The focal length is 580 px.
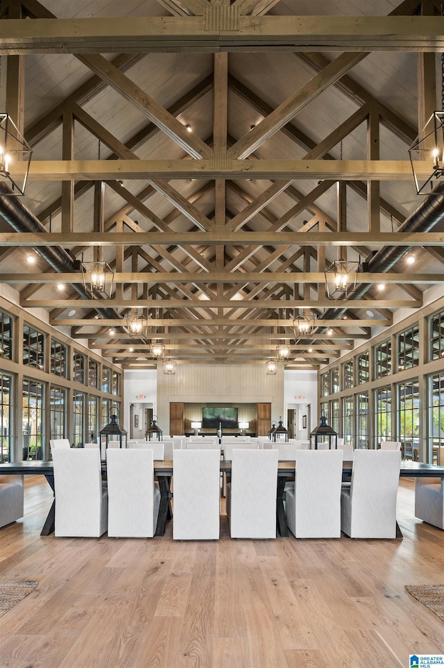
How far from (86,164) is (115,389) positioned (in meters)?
18.2

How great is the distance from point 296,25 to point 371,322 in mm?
10920

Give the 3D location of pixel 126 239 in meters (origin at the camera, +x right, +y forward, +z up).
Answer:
(-1.21, 7.41, 1.21)

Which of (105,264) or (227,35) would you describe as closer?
(227,35)

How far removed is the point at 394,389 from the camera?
14414 mm

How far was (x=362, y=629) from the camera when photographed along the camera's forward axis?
332 cm

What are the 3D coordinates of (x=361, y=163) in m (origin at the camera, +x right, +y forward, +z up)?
(1.39, 5.78, 1.69)

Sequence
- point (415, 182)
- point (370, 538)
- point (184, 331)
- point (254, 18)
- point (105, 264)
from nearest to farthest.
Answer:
point (254, 18) → point (415, 182) → point (370, 538) → point (105, 264) → point (184, 331)

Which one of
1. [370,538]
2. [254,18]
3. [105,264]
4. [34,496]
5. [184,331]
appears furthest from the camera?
[184,331]

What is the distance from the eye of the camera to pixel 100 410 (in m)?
20.8

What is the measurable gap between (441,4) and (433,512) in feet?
17.6

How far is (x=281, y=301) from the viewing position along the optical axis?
460 inches

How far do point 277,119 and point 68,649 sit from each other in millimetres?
4770

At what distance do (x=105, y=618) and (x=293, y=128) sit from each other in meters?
8.31

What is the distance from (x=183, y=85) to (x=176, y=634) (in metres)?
8.47

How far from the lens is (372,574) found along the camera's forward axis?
14.8ft

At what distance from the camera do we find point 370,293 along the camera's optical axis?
14.0 m

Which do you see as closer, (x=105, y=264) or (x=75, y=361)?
(x=105, y=264)

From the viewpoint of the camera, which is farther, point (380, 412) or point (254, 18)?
point (380, 412)

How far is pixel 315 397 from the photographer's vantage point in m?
23.8

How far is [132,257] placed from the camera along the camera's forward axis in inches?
496

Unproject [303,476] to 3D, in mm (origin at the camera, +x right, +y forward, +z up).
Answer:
(790, 5645, -1382)

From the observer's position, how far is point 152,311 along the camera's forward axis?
1802 centimetres
